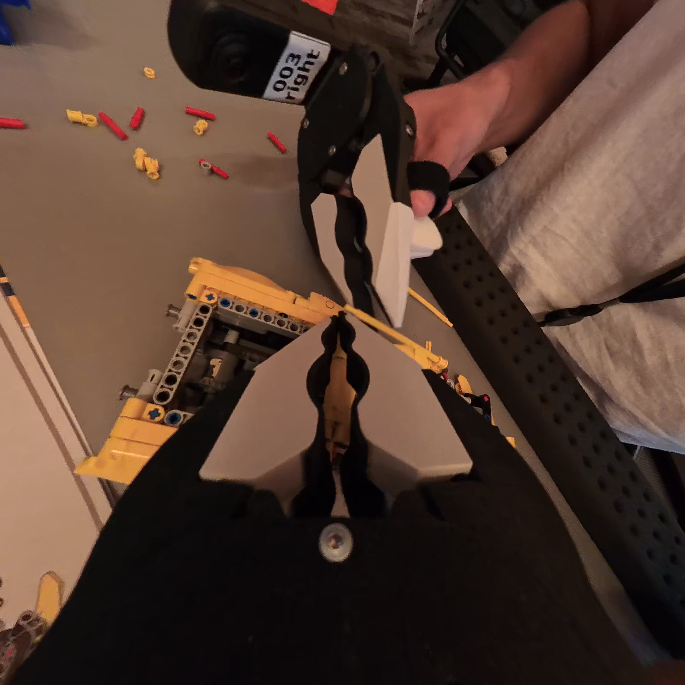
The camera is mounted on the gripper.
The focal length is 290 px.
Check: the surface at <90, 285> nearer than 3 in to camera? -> Nope
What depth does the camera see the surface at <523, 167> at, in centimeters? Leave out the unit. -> 30
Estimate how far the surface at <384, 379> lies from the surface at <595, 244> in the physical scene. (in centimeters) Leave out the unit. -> 30
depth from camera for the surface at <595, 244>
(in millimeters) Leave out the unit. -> 269
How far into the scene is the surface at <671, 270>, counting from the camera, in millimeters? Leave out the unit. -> 235
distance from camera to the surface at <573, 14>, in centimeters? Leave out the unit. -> 27
